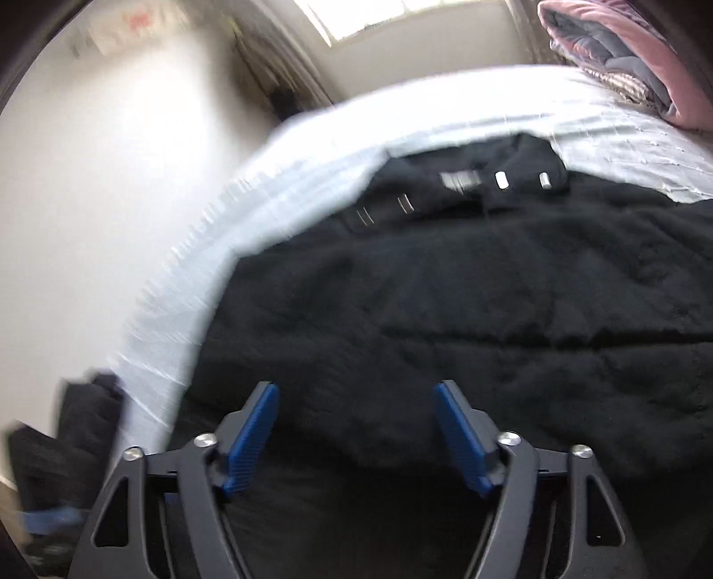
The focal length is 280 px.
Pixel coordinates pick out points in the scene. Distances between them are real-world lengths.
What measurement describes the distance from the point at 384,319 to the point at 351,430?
83 mm

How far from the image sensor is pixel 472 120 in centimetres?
40.7

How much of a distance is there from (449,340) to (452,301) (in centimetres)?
3.0

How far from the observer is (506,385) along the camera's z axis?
0.442 ft

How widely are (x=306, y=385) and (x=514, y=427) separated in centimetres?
14.3

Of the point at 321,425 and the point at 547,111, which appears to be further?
the point at 547,111

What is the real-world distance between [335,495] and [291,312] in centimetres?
16.1

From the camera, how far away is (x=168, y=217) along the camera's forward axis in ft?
3.920

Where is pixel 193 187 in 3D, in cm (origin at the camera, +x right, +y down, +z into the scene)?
(-97.9, -72.6, 131.3)

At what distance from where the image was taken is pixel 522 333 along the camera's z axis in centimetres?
14.7

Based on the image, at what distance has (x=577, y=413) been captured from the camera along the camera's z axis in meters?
0.104

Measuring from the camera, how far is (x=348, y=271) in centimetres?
23.5

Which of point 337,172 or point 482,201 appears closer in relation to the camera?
point 482,201

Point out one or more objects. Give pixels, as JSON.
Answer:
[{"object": "white wall", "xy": [89, 200]}]

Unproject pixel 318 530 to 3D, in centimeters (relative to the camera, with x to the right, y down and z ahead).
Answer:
(-2.4, 13.4, 12.5)

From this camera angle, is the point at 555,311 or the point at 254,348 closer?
the point at 555,311

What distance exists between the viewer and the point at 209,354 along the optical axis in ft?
0.871

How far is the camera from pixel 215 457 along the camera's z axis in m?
0.067
